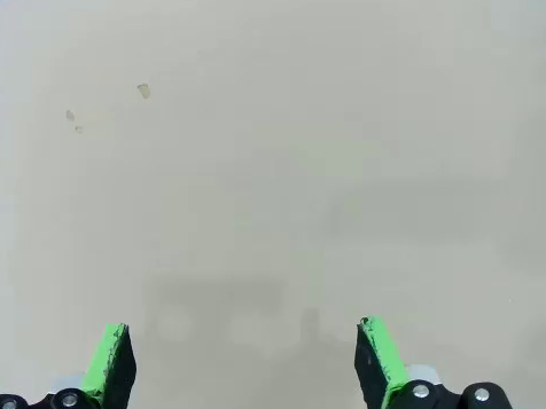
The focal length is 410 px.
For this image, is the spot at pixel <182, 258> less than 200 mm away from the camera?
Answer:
no
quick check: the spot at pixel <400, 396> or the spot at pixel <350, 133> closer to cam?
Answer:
the spot at pixel <400, 396>
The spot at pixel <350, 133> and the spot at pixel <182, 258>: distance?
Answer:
approximately 136 mm
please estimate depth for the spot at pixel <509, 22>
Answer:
approximately 269 mm
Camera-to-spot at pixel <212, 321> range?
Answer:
approximately 253 mm
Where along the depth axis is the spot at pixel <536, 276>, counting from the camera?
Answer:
approximately 241 mm
